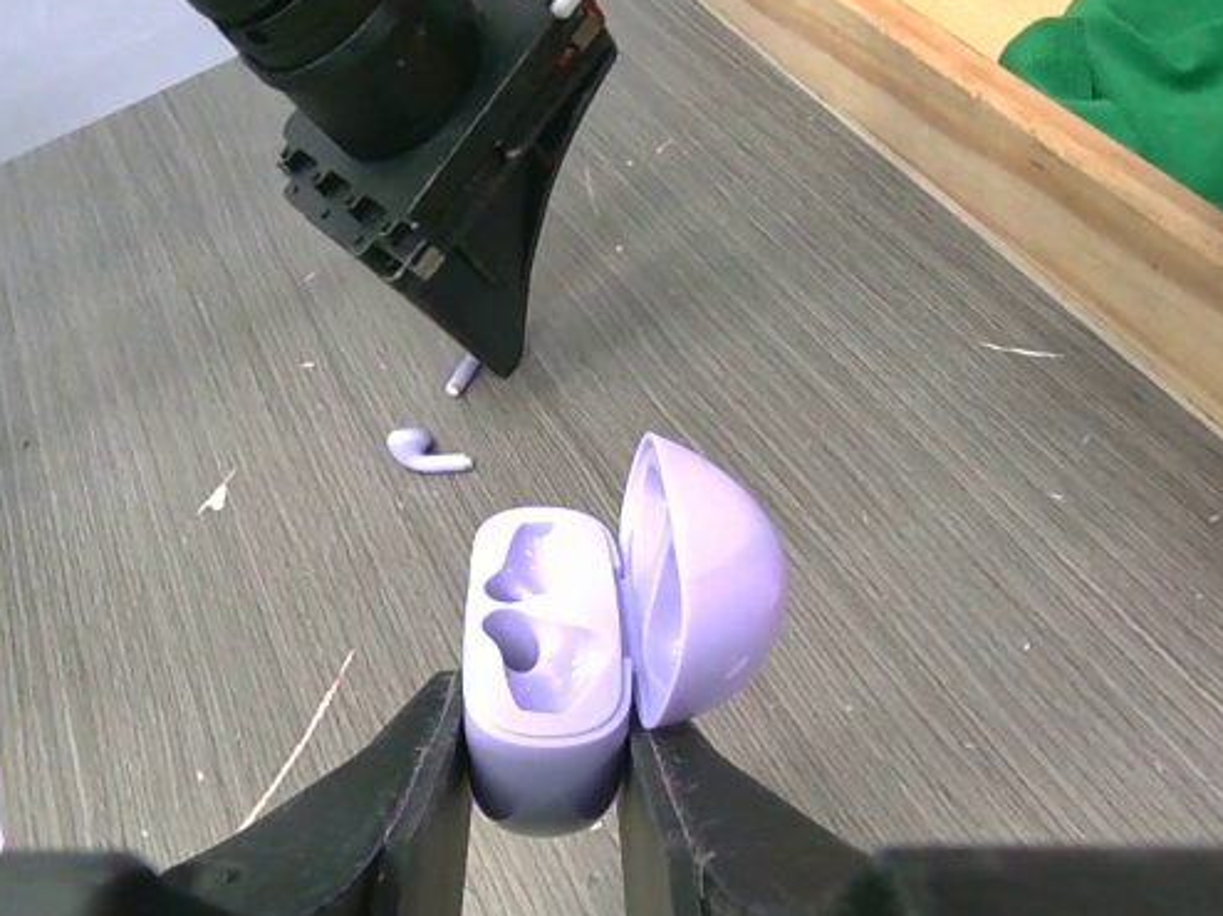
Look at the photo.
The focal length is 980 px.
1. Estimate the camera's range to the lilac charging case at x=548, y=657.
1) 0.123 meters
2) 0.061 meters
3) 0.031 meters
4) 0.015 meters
1)
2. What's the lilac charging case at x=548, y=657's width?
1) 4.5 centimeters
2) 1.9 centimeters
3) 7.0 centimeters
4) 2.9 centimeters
1)
